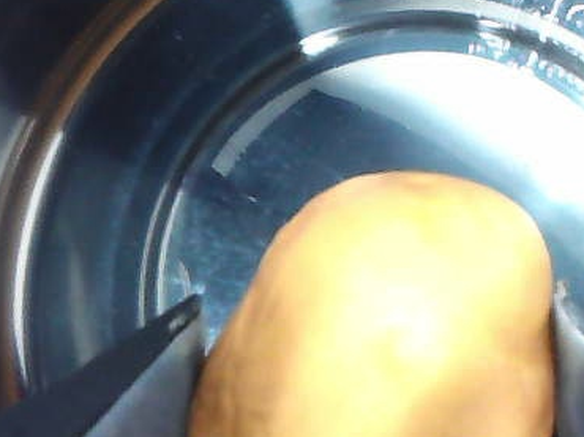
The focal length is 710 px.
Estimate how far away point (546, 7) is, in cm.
17.1
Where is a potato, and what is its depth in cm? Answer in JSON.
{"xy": [381, 365], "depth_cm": 10.2}
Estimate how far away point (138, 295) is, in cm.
17.4
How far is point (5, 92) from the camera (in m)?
0.136
